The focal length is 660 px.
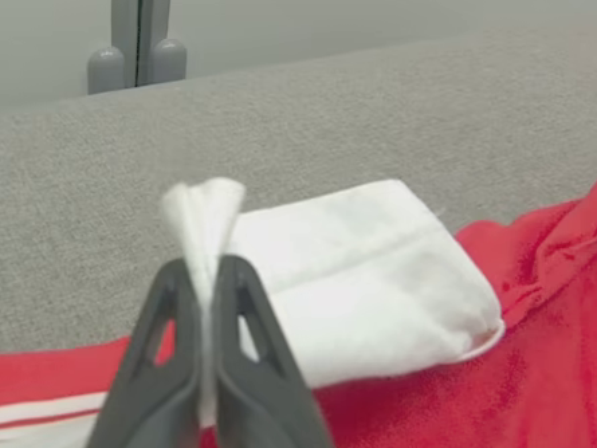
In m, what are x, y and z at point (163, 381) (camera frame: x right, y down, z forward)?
(-0.016, 0.019, 0.078)

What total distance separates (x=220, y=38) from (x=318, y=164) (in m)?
0.427

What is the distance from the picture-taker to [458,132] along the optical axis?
39.3cm

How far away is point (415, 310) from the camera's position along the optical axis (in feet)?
0.546

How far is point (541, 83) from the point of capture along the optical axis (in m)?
0.473

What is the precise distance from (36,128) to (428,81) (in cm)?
25.7

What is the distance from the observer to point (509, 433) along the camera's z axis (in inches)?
9.07

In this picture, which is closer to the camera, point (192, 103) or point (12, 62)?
point (192, 103)

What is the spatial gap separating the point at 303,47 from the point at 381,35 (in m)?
0.117

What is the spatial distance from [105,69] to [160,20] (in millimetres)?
76

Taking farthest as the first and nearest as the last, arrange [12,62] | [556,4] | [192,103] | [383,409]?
[556,4]
[12,62]
[192,103]
[383,409]

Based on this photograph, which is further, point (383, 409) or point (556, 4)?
point (556, 4)

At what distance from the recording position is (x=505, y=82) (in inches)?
18.36

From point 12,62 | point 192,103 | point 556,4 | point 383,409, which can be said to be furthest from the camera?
point 556,4

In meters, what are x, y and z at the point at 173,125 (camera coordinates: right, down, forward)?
(-0.069, -0.055, 0.361)

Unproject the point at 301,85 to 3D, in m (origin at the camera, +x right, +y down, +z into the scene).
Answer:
(0.001, -0.088, 0.421)

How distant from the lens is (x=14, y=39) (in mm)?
592

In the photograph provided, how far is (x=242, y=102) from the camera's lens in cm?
39.2

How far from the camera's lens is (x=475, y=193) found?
1.125 ft

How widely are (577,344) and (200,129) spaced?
0.691ft

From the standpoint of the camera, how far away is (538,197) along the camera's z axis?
35.1 centimetres

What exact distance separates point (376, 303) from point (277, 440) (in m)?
0.093
